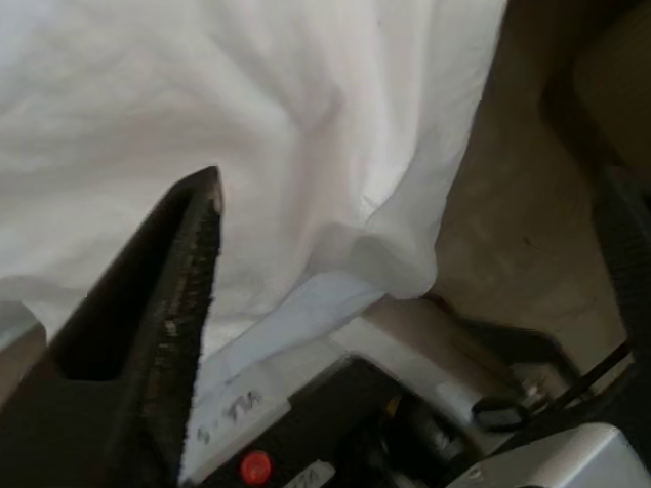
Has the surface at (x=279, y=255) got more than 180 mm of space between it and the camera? yes
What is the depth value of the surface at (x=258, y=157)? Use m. Its depth is about 0.336 m.
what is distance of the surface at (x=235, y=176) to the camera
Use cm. 34.3 cm.
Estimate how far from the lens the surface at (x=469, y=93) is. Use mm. Roughly 369 mm from the viewpoint.
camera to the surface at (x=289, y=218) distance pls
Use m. Somewhere near 0.360 m.
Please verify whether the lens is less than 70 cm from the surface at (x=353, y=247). yes
